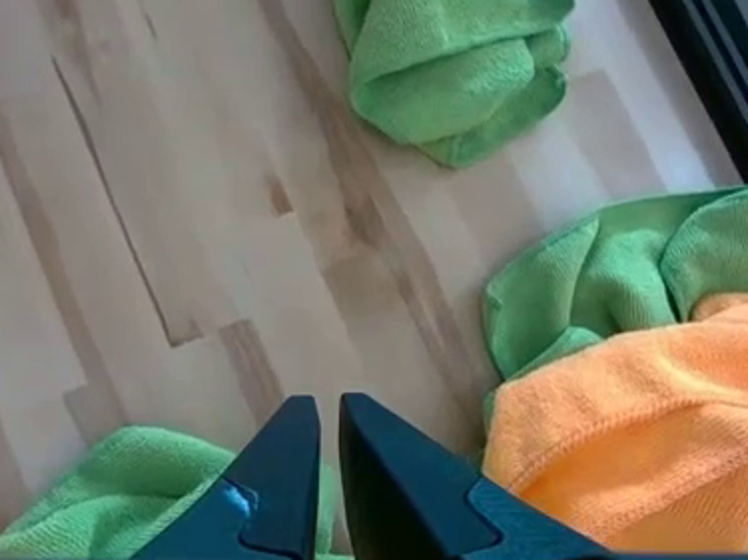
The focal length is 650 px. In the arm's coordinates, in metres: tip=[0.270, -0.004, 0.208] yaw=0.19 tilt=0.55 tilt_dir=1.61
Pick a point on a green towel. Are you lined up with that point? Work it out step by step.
Green towel: at (453, 34)
Where the gripper would land: (260, 437)
Error right in the picture ~ 0.096 m
Error up in the picture ~ 0.204 m
Picture right, in the arm's axes = (cos(yaw), sin(yaw)) = (cos(0.19), sin(0.19)) = (0.982, 0.189)
Picture up, in the arm's axes = (-sin(yaw), cos(yaw)) = (-0.189, 0.982)
Move = error right * picture right + error up * picture up = 0.096 * (0.982, 0.189) + 0.204 * (-0.189, 0.982) = (0.056, 0.218) m
Target = tip + move = (0.270, -0.004) + (0.056, 0.218) = (0.326, 0.214) m
Length of the move = sqrt(0.056**2 + 0.218**2) = 0.225 m
Lined up (within 0.02 m)? 0.225 >= 0.02, so no
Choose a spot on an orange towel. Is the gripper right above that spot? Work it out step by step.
Orange towel: at (697, 423)
Where the gripper would land: (260, 437)
Error right in the picture ~ 0.184 m
Error up in the picture ~ 0.005 m
Picture right, in the arm's axes = (cos(yaw), sin(yaw)) = (cos(0.19), sin(0.19)) = (0.982, 0.189)
Picture up, in the arm's axes = (-sin(yaw), cos(yaw)) = (-0.189, 0.982)
Move = error right * picture right + error up * picture up = 0.184 * (0.982, 0.189) + 0.005 * (-0.189, 0.982) = (0.180, 0.040) m
Target = tip + move = (0.270, -0.004) + (0.180, 0.040) = (0.450, 0.036) m
Length of the move = sqrt(0.180**2 + 0.040**2) = 0.184 m
Lined up (within 0.02 m)? 0.184 >= 0.02, so no
